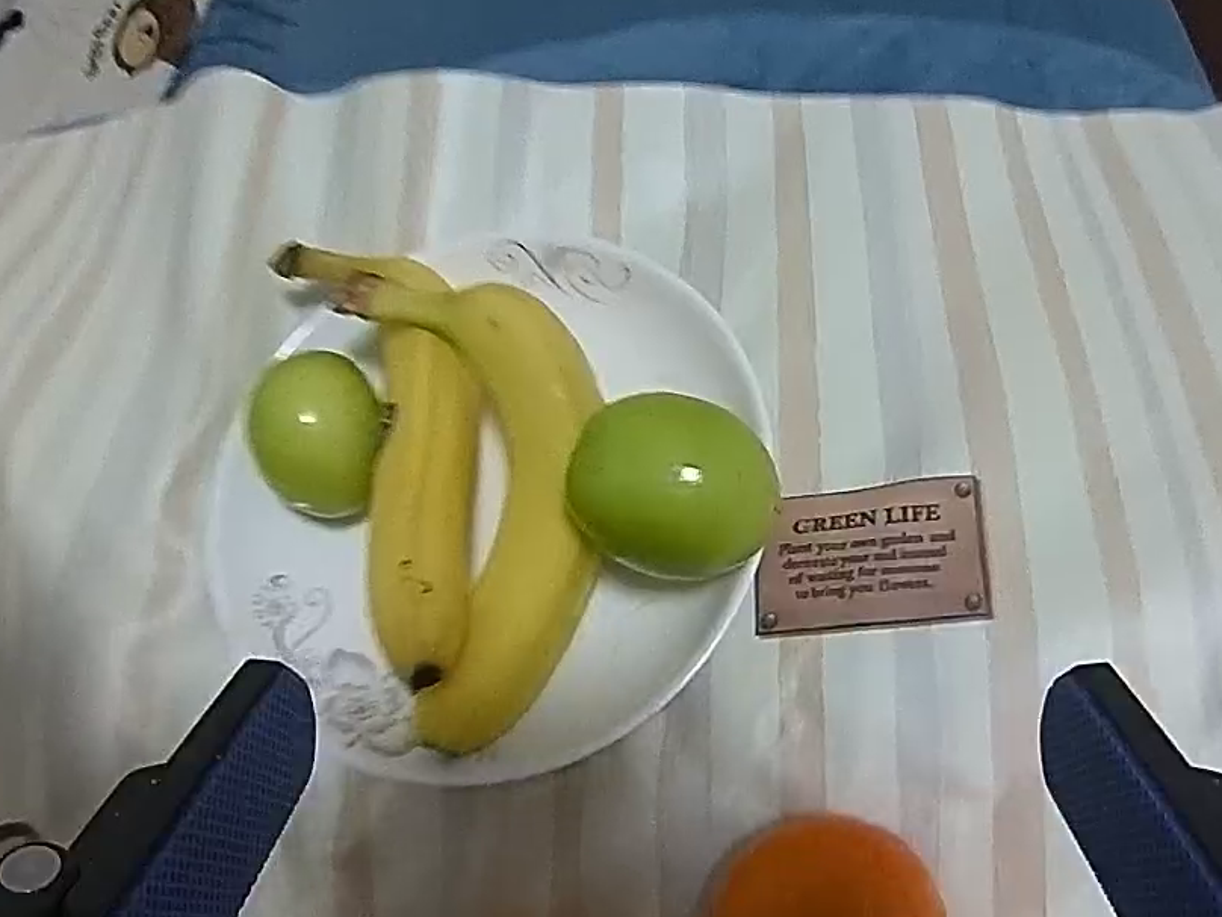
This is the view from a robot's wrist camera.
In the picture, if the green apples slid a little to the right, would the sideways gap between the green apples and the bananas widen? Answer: Yes.
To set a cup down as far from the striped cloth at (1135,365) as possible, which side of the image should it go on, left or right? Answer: Left.
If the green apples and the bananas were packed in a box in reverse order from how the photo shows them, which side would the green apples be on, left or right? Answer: Left.
